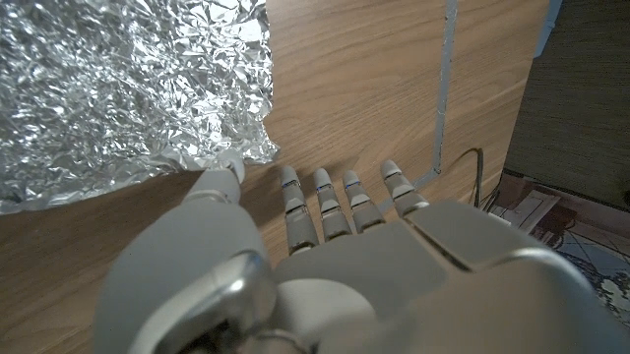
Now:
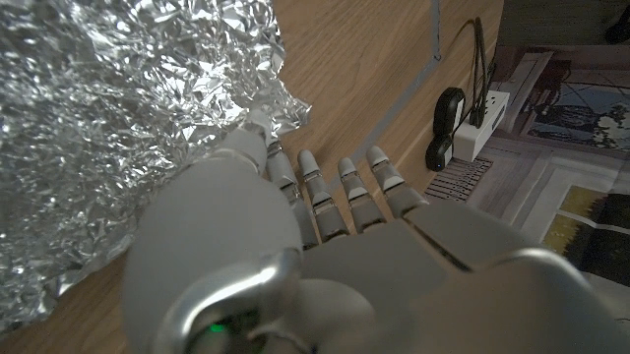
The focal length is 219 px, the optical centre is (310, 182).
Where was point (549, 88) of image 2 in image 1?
[553, 231]
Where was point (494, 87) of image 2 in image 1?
[499, 211]
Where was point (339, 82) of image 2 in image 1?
[335, 166]
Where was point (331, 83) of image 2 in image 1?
[327, 165]
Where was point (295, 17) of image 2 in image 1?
[306, 109]
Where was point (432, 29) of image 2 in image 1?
[434, 147]
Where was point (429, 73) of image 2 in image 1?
[428, 182]
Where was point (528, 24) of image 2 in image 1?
[546, 162]
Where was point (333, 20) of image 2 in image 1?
[340, 119]
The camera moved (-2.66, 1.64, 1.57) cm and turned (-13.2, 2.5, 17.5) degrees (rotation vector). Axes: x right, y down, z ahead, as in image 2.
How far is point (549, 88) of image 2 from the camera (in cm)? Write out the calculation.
In image 1: (553, 231)
Lens distortion: small, but non-square pixels can throw off triangulation
Depth: about 50.8 cm
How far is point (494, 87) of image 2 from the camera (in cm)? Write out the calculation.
In image 1: (499, 211)
Lens distortion: small, but non-square pixels can throw off triangulation
Depth: about 57.4 cm
